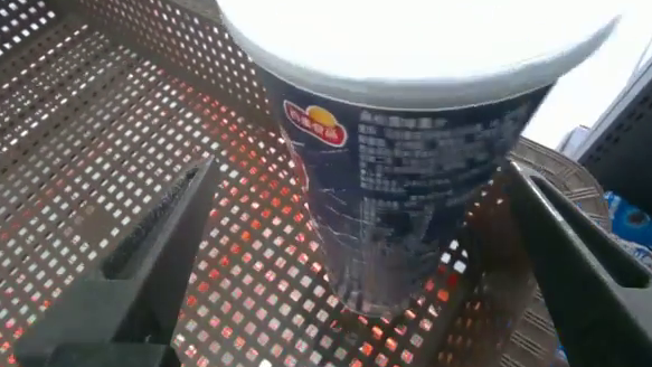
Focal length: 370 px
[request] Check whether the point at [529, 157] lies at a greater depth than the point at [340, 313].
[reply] No
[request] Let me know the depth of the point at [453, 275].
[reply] Roughly 24 centimetres from the viewpoint.
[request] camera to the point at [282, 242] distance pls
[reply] The depth is 27 centimetres.
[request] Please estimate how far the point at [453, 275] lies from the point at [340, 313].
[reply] Close to 8 centimetres.
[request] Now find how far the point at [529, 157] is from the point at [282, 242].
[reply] Somewhere around 17 centimetres.
